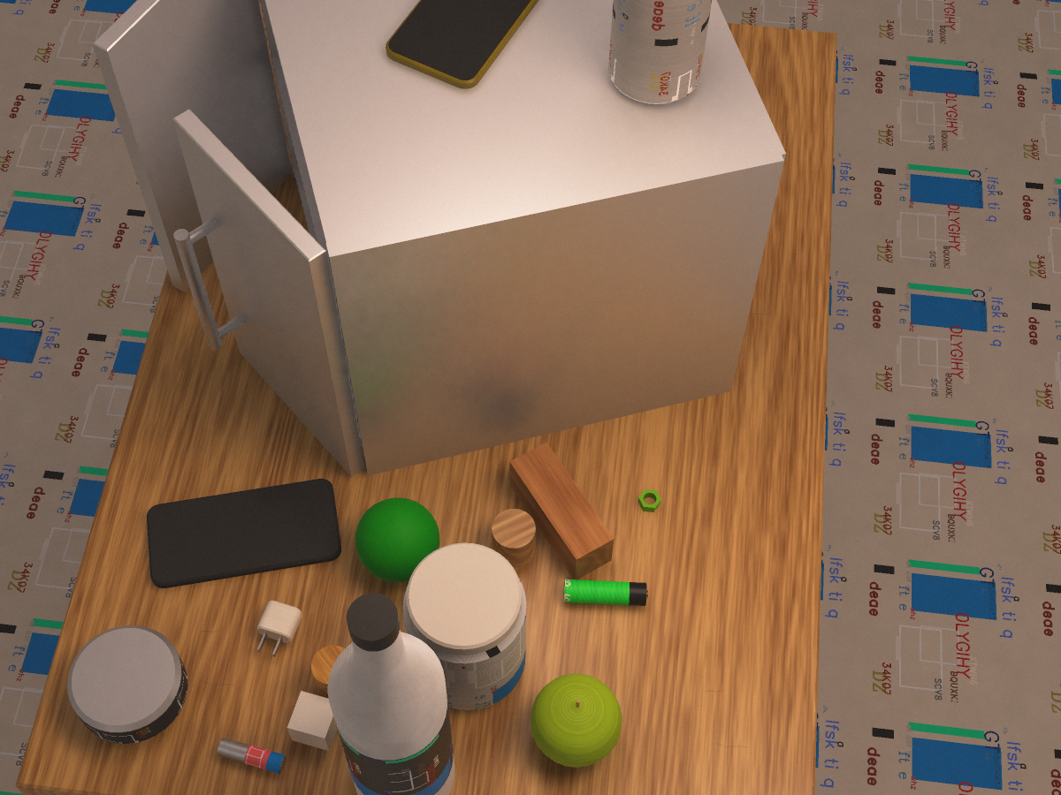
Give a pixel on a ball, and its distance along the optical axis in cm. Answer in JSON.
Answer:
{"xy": [395, 538], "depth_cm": 119.5}

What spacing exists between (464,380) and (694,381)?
213 mm

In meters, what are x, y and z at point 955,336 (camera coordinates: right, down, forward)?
(0.641, -0.091, 2.350)

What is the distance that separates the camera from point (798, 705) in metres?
1.20

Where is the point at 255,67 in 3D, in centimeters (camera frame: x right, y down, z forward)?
(-23.1, -27.8, 131.0)

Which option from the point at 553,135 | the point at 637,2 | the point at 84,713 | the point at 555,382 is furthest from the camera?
the point at 555,382

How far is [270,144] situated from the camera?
4.569 feet

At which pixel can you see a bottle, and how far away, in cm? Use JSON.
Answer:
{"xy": [391, 706], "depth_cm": 96.9}

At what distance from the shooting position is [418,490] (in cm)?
128.8

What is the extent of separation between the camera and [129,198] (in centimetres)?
247.2

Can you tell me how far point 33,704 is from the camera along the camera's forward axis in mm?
2046

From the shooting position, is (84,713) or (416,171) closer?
(416,171)

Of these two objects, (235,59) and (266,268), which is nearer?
(266,268)

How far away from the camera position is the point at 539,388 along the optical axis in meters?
1.25

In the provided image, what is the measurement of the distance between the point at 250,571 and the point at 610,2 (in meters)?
0.52

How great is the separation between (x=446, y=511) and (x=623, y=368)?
18.7 centimetres

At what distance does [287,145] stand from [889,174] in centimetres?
131.8

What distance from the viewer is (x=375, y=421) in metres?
1.22

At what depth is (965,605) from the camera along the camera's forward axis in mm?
2128
